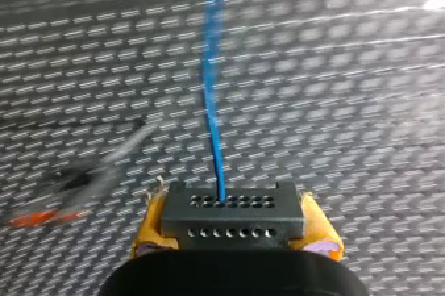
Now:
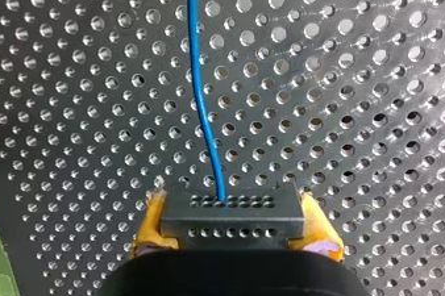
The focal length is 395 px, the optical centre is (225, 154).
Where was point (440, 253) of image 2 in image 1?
out of view
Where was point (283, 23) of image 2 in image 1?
hidden
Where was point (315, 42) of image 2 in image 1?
hidden
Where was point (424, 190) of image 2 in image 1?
out of view
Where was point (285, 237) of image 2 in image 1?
moved
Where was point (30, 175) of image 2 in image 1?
out of view
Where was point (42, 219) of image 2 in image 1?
out of view
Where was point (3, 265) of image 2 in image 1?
out of view
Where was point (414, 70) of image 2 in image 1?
hidden
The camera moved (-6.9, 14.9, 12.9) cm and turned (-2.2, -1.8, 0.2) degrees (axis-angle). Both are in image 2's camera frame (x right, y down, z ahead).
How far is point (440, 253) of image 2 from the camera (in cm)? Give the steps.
Match in image 1: out of view, so can't triangulate
Depth by eye ≈ 28.6 cm
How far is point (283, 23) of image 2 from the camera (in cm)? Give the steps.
Match in image 1: hidden, so can't triangulate
Depth by eye ≈ 24.5 cm
